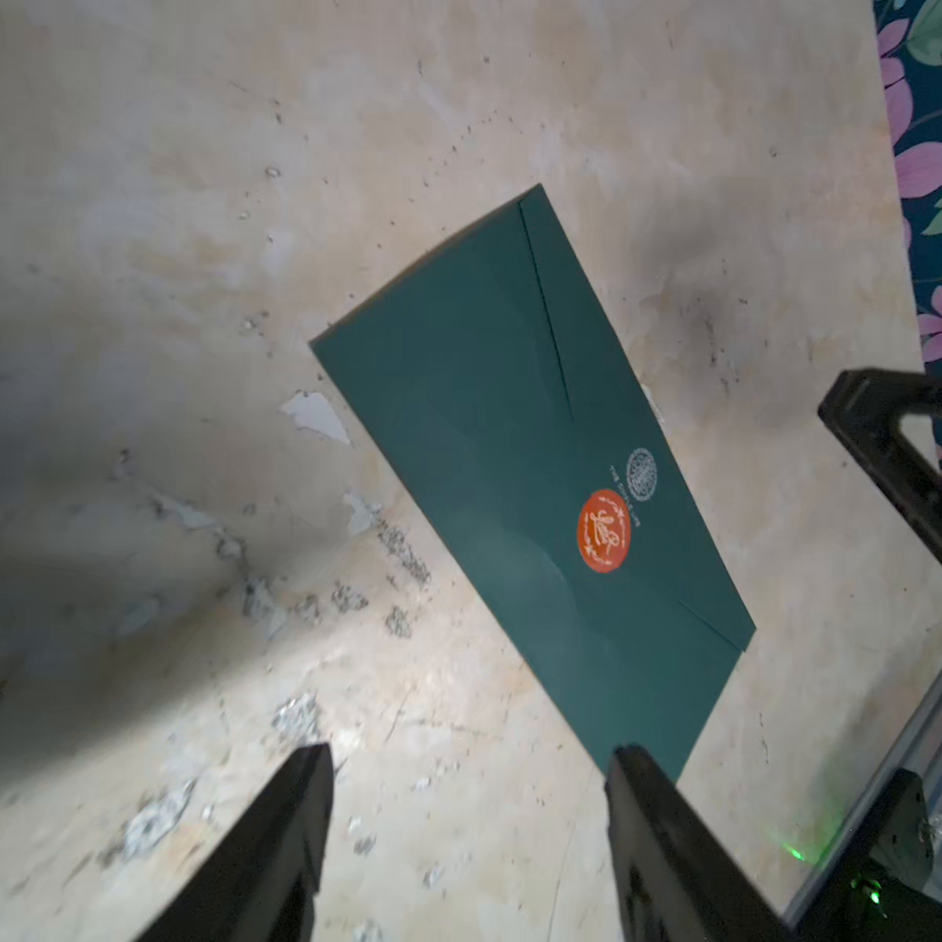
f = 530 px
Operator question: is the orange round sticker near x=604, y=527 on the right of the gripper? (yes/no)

yes

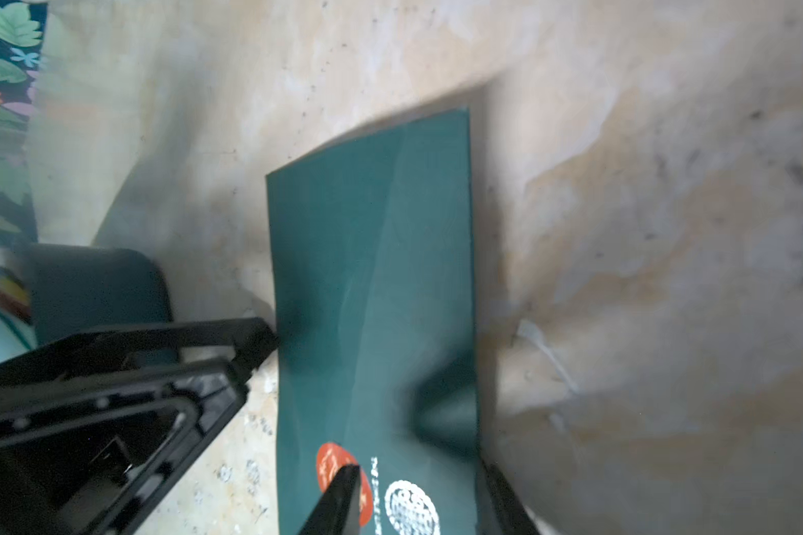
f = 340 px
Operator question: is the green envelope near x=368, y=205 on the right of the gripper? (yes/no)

no

